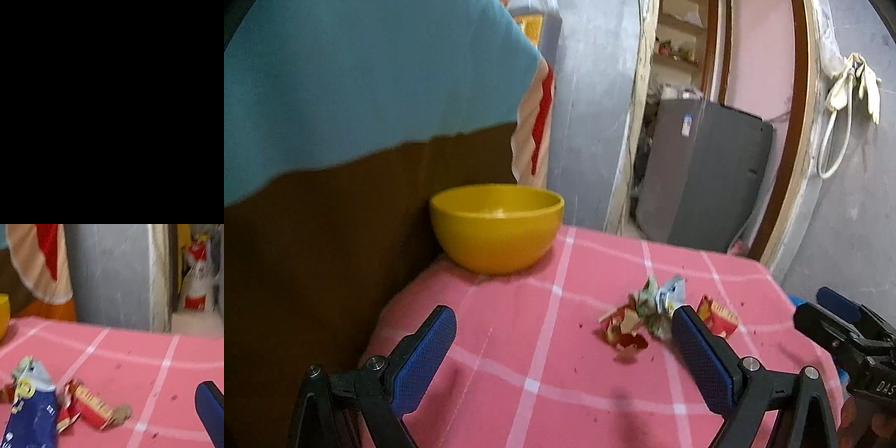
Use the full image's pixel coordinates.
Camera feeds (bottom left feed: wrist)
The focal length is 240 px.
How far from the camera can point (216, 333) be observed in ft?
4.240

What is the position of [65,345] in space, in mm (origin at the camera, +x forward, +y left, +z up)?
(338, 67, -14)

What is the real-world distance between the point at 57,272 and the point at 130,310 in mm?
291

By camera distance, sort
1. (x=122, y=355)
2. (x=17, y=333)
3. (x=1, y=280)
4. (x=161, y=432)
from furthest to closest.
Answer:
(x=1, y=280) > (x=17, y=333) > (x=122, y=355) > (x=161, y=432)

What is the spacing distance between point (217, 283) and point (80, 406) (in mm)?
1529

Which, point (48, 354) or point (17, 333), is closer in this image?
point (48, 354)

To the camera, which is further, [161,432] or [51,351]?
[51,351]

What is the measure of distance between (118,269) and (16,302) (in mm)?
347

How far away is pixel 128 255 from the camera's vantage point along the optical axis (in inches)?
26.65

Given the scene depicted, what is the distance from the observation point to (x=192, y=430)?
19.0cm

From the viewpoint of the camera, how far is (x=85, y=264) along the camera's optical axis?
2.384ft

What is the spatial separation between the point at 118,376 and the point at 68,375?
6.1 centimetres

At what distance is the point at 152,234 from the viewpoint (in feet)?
2.070

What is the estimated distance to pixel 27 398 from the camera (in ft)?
0.669

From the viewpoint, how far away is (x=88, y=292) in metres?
0.772

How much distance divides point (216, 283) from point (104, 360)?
56.92 inches

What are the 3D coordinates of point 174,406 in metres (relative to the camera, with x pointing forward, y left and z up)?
(0.222, -0.063, -0.070)

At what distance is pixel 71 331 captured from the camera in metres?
0.373

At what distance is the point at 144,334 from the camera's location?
357 millimetres

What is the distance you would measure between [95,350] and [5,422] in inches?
6.28

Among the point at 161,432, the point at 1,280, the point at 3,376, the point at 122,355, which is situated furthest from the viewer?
the point at 1,280

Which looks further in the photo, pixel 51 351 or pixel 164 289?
pixel 164 289

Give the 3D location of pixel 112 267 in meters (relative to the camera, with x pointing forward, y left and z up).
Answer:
(0.709, -0.002, 0.212)
